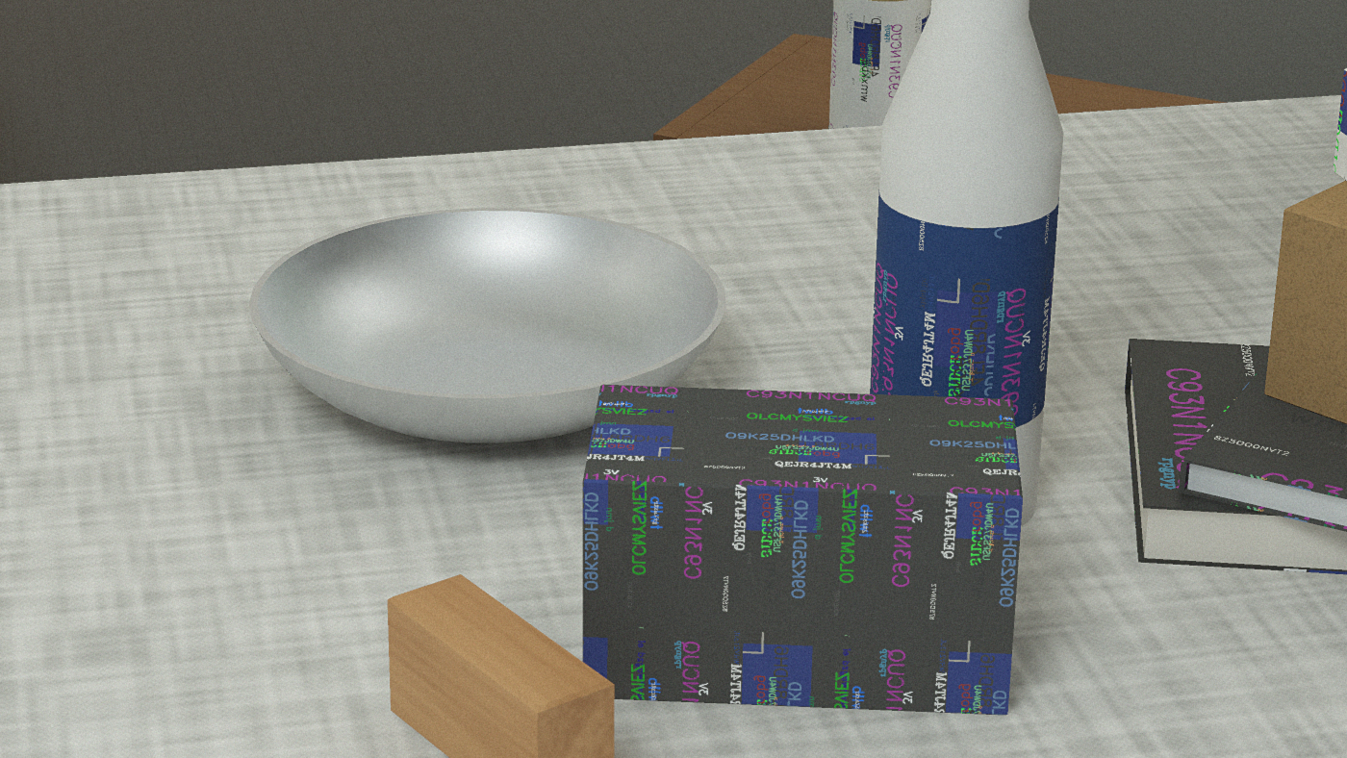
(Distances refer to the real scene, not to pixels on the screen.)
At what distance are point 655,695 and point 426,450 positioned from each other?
0.629 feet

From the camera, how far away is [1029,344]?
101.3cm

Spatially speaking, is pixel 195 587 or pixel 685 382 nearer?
pixel 195 587

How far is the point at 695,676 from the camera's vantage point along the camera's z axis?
0.931m

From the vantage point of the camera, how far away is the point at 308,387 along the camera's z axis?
3.538 feet

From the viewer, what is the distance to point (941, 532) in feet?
2.971

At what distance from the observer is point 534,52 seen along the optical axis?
3.784 meters

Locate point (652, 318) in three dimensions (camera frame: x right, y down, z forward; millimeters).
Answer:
(-8, -23, 1158)

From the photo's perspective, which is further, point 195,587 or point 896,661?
point 195,587

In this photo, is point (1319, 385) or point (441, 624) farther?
point (1319, 385)

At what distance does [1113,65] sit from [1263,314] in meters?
2.599

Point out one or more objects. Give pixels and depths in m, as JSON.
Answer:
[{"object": "bowl", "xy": [485, 319], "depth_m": 1.180}, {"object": "box", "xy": [801, 548], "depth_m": 0.910}]

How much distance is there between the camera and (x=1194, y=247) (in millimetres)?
1275

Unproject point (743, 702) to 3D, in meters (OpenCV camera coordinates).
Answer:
(0.022, 0.100, 0.934)

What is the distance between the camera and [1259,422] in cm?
104.3

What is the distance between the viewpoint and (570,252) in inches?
46.86

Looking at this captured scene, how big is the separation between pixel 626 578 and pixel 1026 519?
0.187 m

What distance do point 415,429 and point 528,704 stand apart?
22.6 cm
